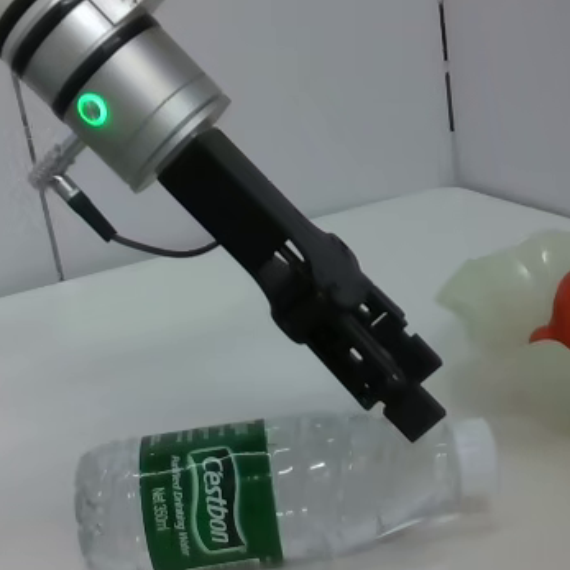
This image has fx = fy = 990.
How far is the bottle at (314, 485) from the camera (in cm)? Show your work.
True size ≈ 17.5 cm
Opposite edges: (78, 522), (495, 457)
Apparent size = √((495 − 78)² + (522 − 457)²) = 422 px
Depth = focal length × true size ÷ apparent size = 990 × 17.5 ÷ 422 = 41.1 cm
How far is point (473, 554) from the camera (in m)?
0.412
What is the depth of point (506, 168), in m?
0.907
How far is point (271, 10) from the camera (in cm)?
87.0
